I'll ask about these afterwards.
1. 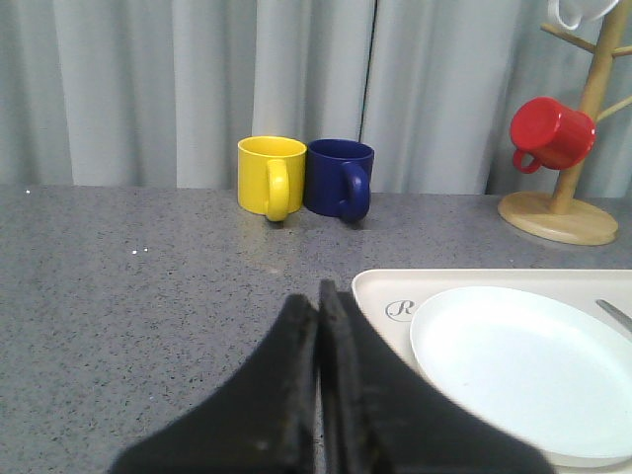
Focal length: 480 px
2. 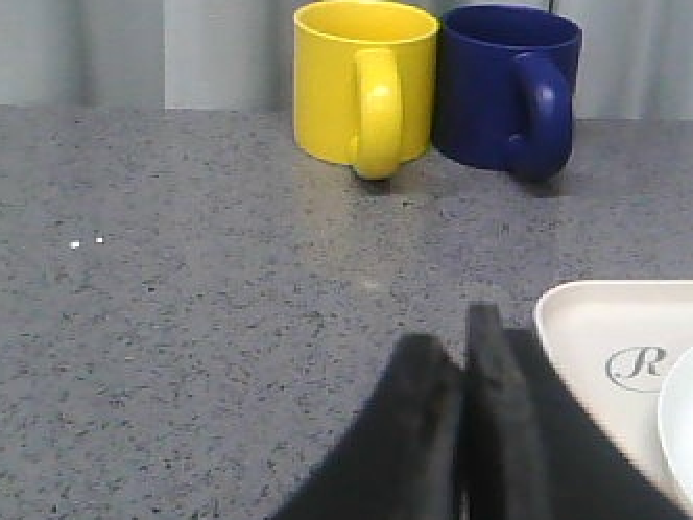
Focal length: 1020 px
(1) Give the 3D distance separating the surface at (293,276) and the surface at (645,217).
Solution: Best guess: 0.208 m.
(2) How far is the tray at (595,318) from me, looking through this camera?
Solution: Looks like 0.476 m.
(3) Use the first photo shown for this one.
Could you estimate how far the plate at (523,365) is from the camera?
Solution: Roughly 0.388 m.
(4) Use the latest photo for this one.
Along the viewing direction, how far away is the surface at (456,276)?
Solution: Approximately 0.511 m.
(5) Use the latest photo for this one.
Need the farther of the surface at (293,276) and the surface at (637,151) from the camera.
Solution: That would be the surface at (637,151).
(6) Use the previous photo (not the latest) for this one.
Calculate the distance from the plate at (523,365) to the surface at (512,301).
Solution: Just about 0.075 m.
